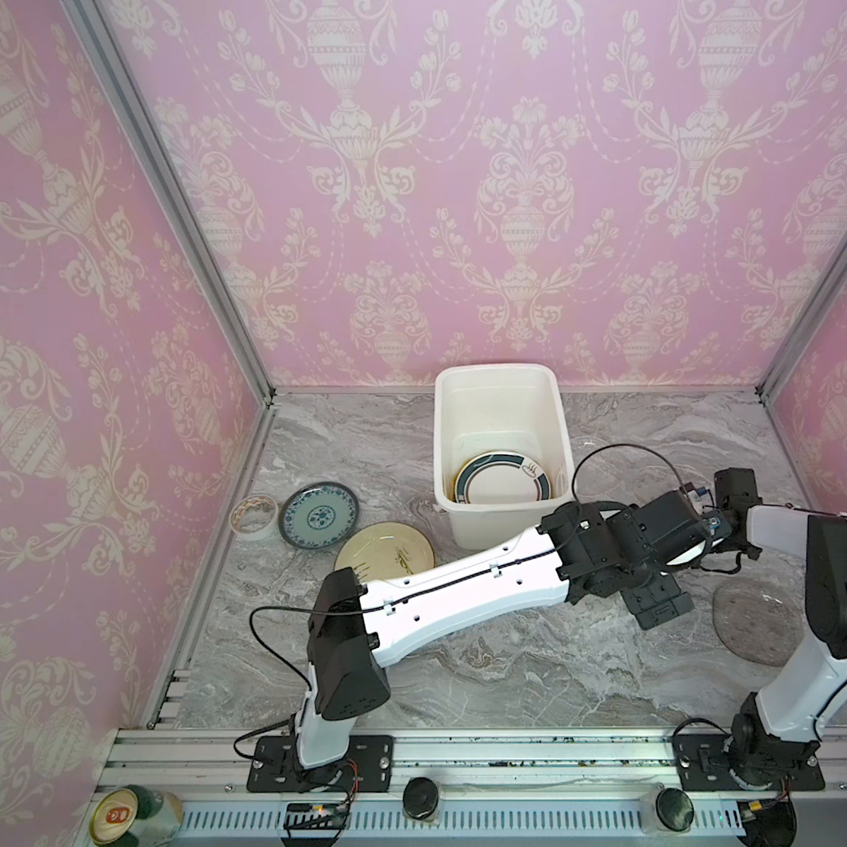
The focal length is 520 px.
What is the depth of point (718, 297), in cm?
107.8
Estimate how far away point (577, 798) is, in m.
0.739
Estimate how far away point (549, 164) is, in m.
0.874
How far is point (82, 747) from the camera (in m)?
0.722
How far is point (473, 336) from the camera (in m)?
1.146
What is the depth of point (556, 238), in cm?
97.8
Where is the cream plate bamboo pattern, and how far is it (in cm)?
(385, 550), 96.2 cm
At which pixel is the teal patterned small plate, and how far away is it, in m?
(320, 514), 1.018 m
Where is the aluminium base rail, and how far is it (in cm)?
(459, 785), 73.9 cm
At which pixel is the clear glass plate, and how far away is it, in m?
(758, 620), 0.890 m
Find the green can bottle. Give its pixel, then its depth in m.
(133, 814), 0.625 m
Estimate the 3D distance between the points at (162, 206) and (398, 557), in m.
0.731
